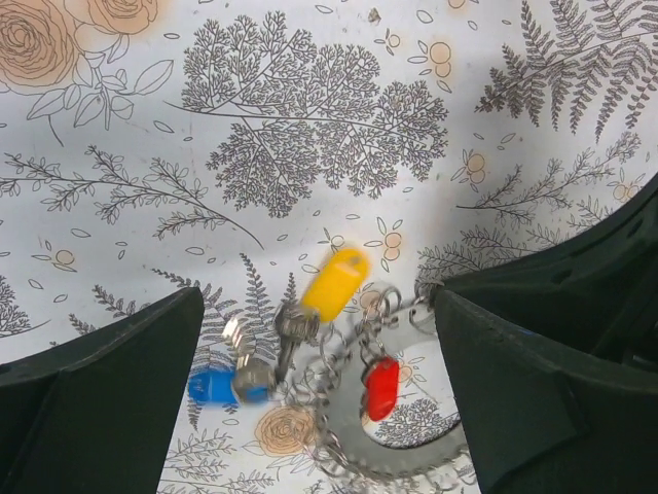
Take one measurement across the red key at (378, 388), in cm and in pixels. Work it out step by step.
Actual span ≈ 2.0 cm
Edges: (366, 388), (397, 390)
Span in pixels = sqrt((397 - 366)^2 + (390 - 388)^2) = 31 px
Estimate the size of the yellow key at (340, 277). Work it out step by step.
Actual span ≈ 4.0 cm
Edges: (317, 309), (360, 251)
Span in pixels = sqrt((360 - 317)^2 + (309 - 251)^2) = 72 px
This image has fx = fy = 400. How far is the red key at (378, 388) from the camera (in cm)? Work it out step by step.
Distance from the camera = focal length * actual span / span in pixels = 400 * 2.0 / 31 = 25.8 cm
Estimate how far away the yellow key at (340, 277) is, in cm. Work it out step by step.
Distance from the camera = focal length * actual span / span in pixels = 400 * 4.0 / 72 = 22.2 cm
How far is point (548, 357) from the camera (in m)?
0.084
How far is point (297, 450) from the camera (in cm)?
25.7
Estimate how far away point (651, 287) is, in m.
0.131
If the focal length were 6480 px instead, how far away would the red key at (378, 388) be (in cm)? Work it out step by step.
Distance from the camera = focal length * actual span / span in pixels = 6480 * 2.0 / 31 = 418.1 cm
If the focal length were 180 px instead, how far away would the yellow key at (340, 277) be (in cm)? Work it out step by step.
Distance from the camera = focal length * actual span / span in pixels = 180 * 4.0 / 72 = 10.0 cm
